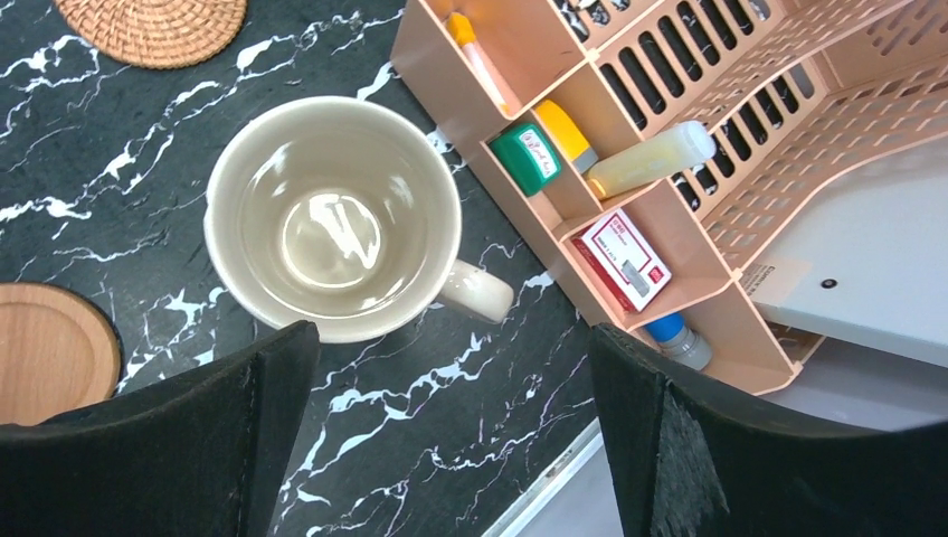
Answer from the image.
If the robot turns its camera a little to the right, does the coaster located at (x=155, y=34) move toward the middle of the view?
no
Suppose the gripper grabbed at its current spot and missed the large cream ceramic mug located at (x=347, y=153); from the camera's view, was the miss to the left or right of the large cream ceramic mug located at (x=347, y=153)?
right
